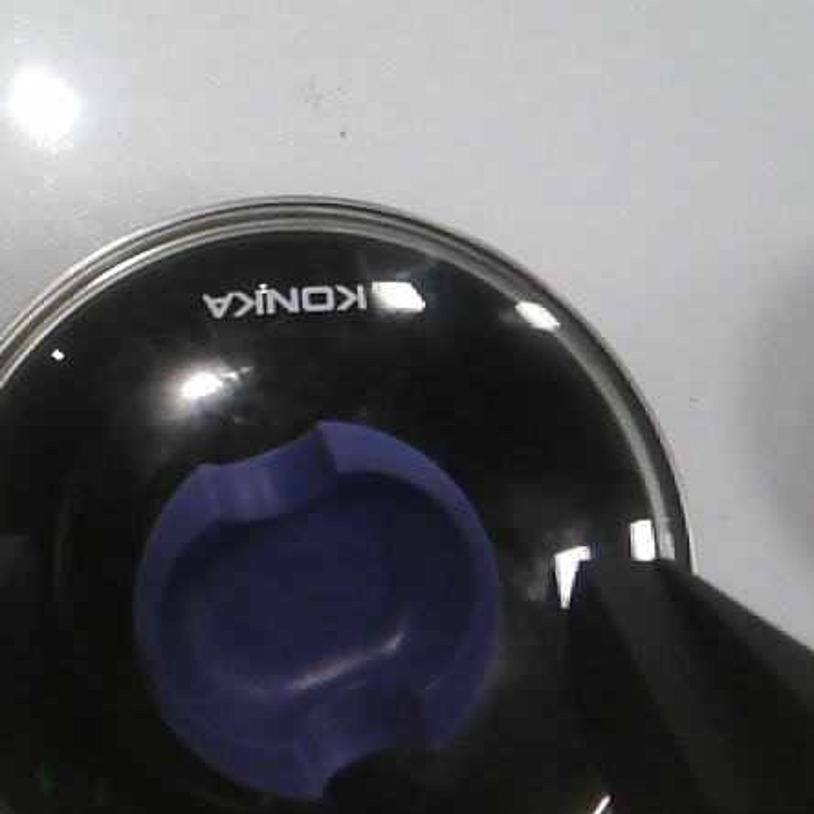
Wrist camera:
Operator: Is the knob's width bigger than 3 cm?
Robot: Yes.
Operator: Estimate depth: the knob. I need it in centimeters. Tell me briefly.
Robot: The z-distance from the camera to the knob is 14.6 cm.
